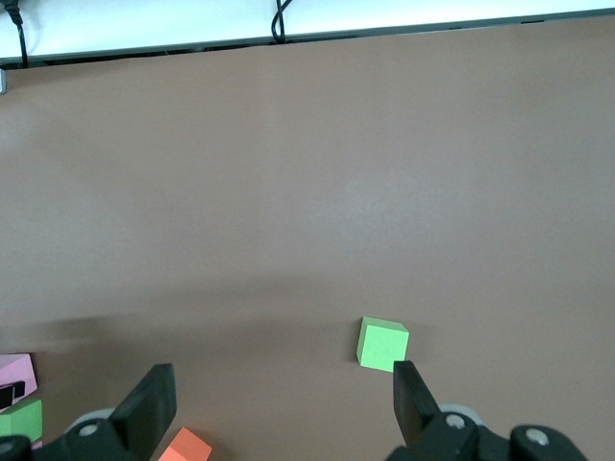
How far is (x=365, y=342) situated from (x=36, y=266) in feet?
1.784

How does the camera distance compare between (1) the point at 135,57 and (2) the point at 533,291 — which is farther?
(1) the point at 135,57

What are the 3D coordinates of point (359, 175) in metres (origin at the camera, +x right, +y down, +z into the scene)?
(0.079, -0.090, 0.588)

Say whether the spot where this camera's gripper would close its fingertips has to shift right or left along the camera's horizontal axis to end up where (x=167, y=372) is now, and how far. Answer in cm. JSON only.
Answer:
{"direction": "left", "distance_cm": 4.5}

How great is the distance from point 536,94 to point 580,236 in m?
0.233

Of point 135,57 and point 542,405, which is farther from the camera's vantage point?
point 135,57

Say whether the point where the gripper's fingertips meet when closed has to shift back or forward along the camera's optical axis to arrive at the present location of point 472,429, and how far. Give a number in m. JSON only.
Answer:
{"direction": "back", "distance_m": 0.063}

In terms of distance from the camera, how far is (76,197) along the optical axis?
0.605m

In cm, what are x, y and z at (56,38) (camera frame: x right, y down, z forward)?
(-42.2, -32.2, 61.3)

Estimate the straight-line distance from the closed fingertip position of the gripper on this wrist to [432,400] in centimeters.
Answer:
6.8

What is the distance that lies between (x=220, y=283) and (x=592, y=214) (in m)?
0.592

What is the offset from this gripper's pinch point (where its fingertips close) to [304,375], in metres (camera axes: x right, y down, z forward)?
(0.002, 0.166, 0.422)

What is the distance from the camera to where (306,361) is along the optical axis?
1.923 ft

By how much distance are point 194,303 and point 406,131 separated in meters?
0.436

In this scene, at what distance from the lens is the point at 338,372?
23.00 inches

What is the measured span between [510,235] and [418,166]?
7.07 inches

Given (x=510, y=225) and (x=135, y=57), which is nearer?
(x=510, y=225)

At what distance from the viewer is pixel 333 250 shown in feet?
1.927

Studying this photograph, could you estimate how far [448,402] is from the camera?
577 millimetres

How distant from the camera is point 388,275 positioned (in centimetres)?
58.4

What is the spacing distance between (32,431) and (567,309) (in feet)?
2.813

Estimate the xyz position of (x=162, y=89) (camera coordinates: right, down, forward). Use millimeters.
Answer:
(-239, -232, 602)

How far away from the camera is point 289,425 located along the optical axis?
586mm

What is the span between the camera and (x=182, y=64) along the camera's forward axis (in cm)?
60.1

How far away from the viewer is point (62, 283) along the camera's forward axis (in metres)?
0.603
